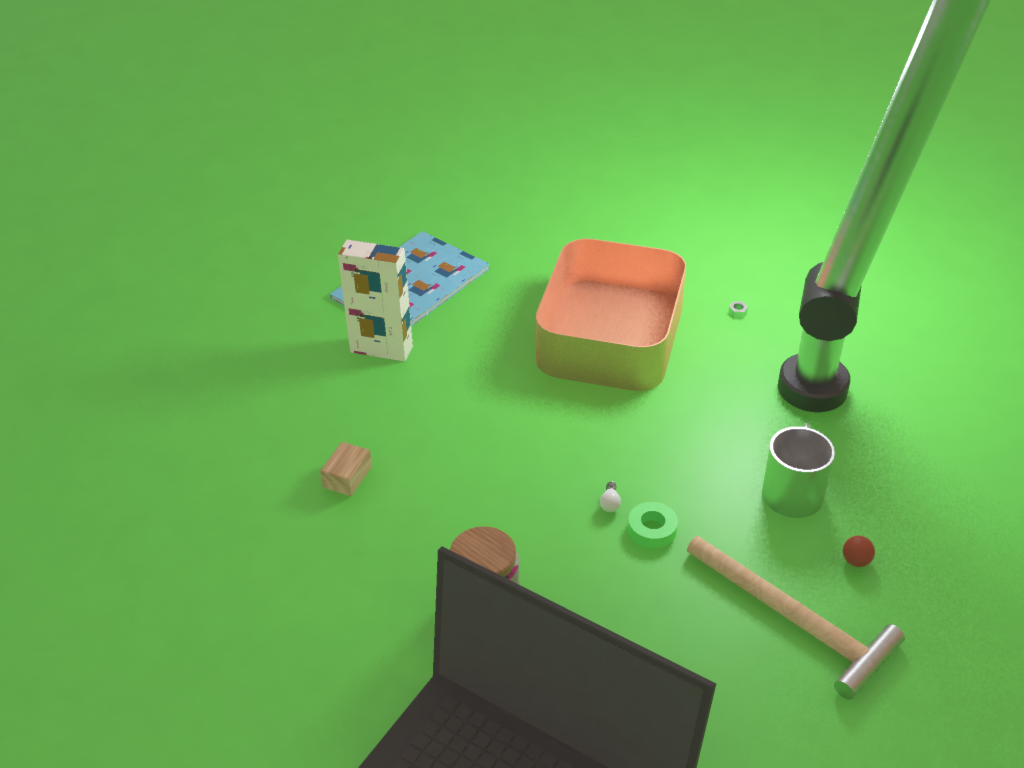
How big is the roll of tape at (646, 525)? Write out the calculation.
Physical size: about 6.3 cm
Endpoints: (628, 525), (677, 525)
Size in the image = 677 - 628 = 49 px
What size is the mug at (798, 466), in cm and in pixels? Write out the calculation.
Physical size: about 12.5 cm
Endpoints: (788, 516), (807, 423)
Size in the image = sqrt((807 - 788)^2 + (516 - 423)^2) = 95 px
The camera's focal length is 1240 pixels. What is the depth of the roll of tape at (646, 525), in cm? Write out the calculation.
Distance from the camera = focal length * physical size / size in the image = 1240 * 6.3 / 49 = 159.4 cm
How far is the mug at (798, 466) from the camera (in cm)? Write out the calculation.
Distance from the camera = focal length * physical size / size in the image = 1240 * 12.5 / 95 = 163.2 cm
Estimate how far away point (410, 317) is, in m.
1.950
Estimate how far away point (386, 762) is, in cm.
137.0
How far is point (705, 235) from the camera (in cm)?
212.1
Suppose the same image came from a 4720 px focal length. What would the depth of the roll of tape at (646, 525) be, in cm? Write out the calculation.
Distance from the camera = focal length * physical size / size in the image = 4720 * 6.3 / 49 = 606.9 cm
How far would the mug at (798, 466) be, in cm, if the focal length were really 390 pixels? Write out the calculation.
Distance from the camera = focal length * physical size / size in the image = 390 * 12.5 / 95 = 51.3 cm
